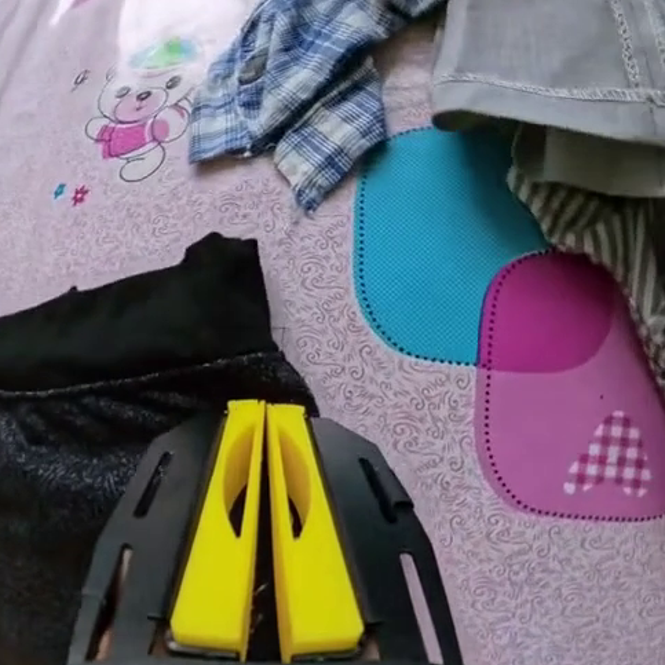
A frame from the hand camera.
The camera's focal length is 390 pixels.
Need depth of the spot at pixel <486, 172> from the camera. 175 mm
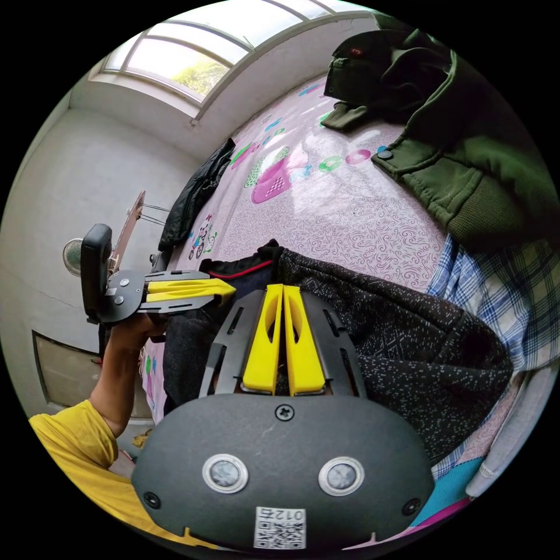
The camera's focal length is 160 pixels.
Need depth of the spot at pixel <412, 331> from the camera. 76 mm
